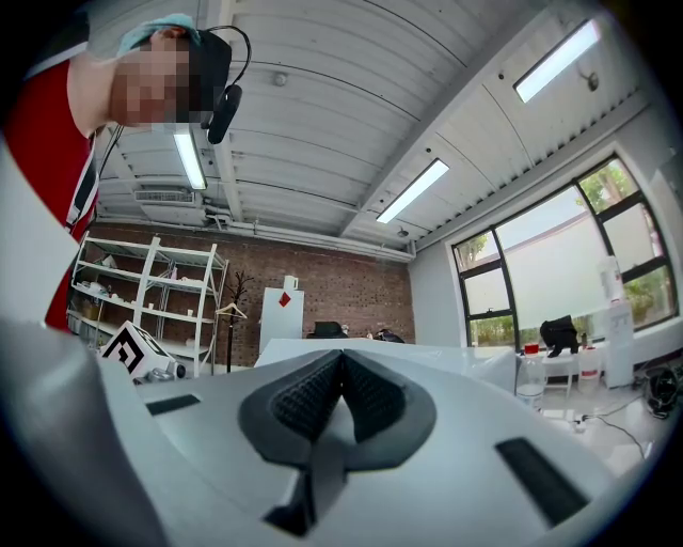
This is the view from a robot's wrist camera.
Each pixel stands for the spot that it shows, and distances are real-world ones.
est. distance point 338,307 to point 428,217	7.4ft
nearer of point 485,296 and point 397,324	point 485,296
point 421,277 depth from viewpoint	10.8ft
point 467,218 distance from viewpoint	7.5ft
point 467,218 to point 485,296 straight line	4.5ft
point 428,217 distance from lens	8.5ft
